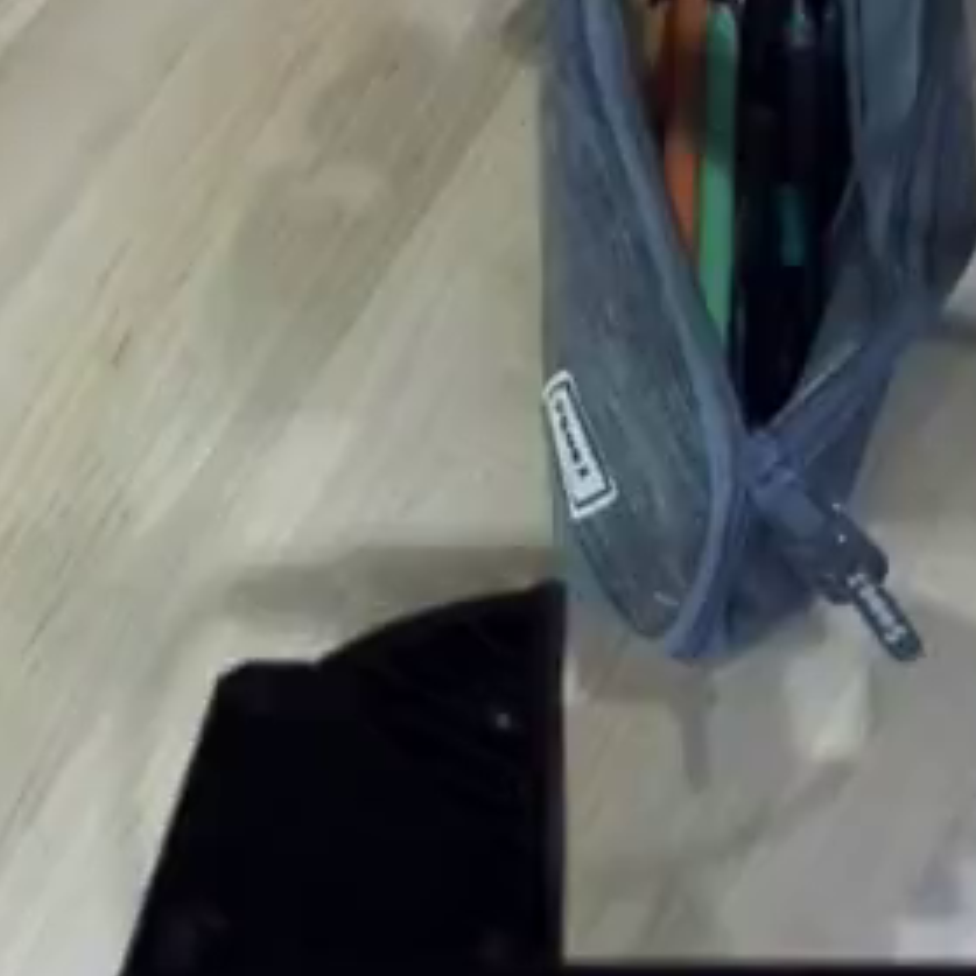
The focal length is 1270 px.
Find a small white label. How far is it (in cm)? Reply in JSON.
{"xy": [592, 491], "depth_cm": 33.3}
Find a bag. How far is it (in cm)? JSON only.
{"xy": [708, 536], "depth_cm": 29.8}
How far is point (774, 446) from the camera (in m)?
0.30
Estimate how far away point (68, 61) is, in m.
0.39
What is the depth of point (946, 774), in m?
0.37
